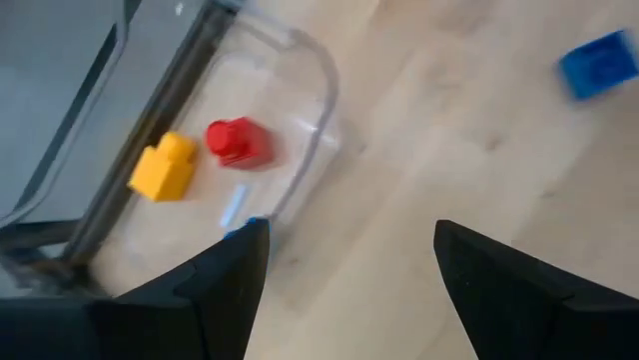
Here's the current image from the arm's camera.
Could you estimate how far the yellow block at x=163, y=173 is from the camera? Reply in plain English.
Around 26.9 cm.
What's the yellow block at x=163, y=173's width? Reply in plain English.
Roughly 4.5 cm.
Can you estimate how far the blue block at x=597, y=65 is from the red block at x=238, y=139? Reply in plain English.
Estimated: 24.4 cm.
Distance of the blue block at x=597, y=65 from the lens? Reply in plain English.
Approximately 20.7 cm.
